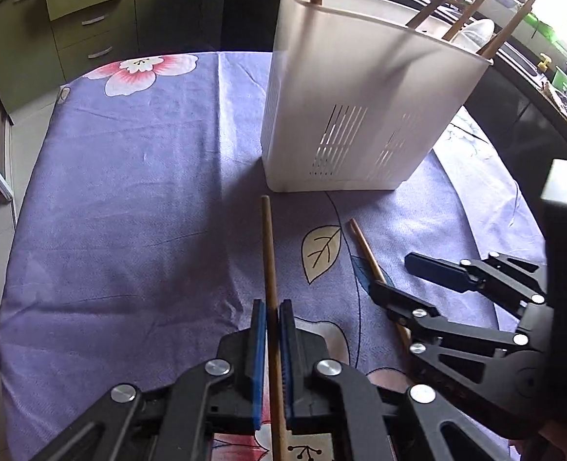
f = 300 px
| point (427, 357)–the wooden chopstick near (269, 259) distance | 9 cm. |
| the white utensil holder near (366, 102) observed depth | 17 cm. |
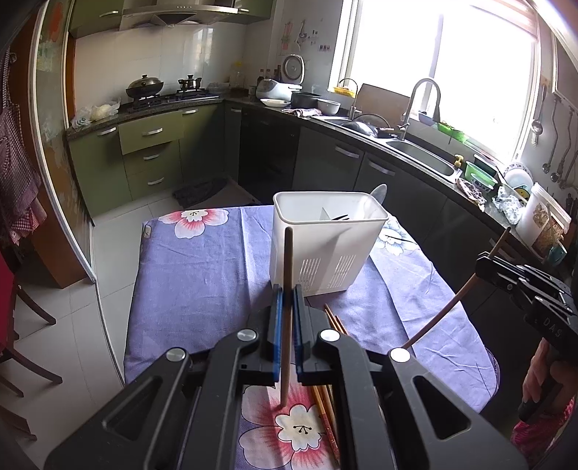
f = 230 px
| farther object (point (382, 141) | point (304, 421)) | Point (382, 141). |
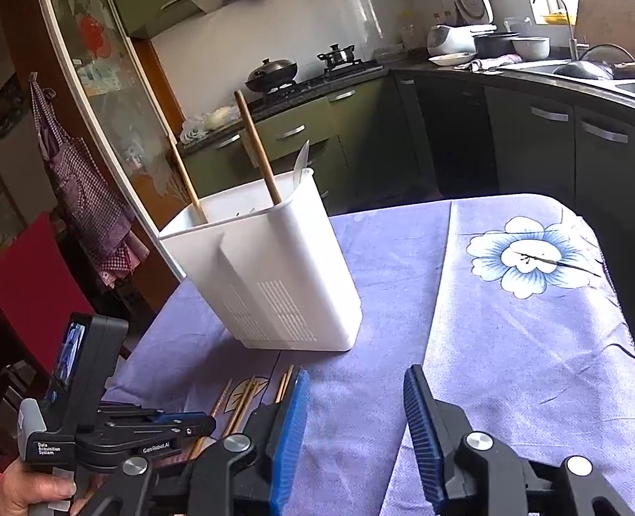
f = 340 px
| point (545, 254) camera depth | 30 cm. |
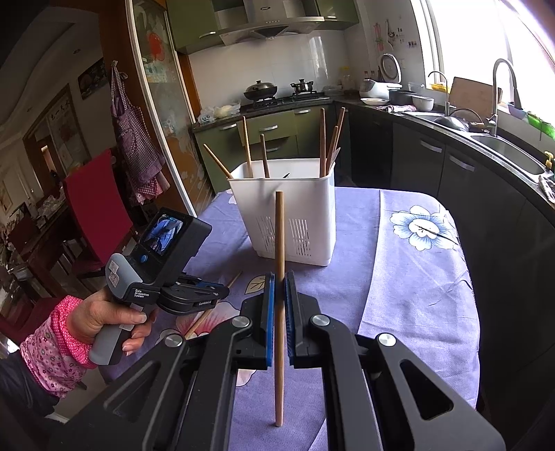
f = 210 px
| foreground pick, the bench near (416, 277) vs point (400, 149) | The bench near (416, 277). |
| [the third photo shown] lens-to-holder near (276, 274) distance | 26 cm. |
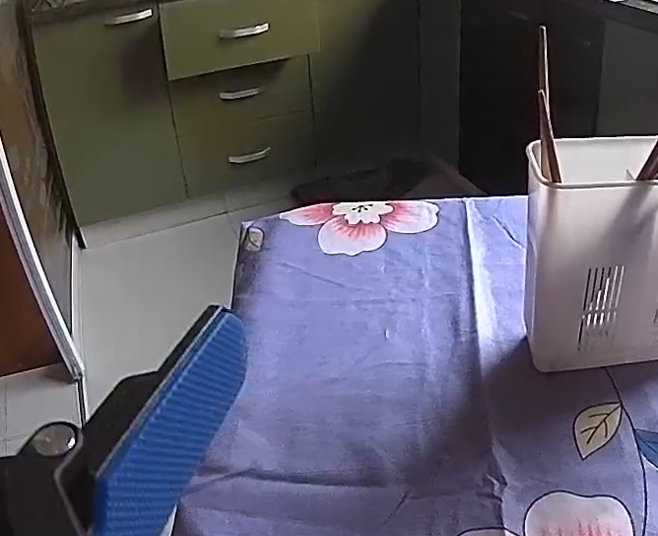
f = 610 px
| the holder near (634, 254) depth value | 34 cm. |
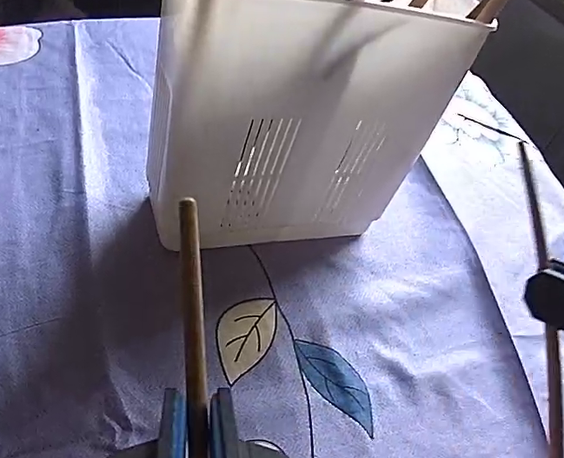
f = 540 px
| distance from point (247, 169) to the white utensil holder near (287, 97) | 4 cm. |
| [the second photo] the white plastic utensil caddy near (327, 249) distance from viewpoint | 28 cm. |
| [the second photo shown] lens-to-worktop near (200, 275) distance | 35 cm. |
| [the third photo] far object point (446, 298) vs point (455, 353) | Point (446, 298). |
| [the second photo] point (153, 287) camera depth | 32 cm. |
